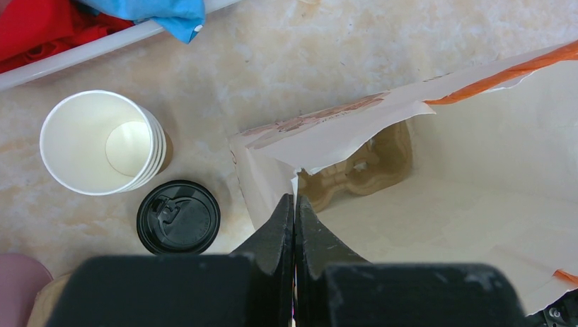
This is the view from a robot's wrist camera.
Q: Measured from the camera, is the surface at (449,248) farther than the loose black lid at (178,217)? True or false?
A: false
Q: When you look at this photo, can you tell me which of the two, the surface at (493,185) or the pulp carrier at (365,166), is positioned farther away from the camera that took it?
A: the pulp carrier at (365,166)
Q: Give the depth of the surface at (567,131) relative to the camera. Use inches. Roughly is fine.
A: 8 inches
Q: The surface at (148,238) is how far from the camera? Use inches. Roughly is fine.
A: 14 inches
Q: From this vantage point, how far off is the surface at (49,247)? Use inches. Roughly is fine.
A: 15 inches
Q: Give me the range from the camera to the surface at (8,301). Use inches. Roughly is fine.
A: 12 inches
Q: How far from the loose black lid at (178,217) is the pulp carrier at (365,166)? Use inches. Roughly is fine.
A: 9 inches
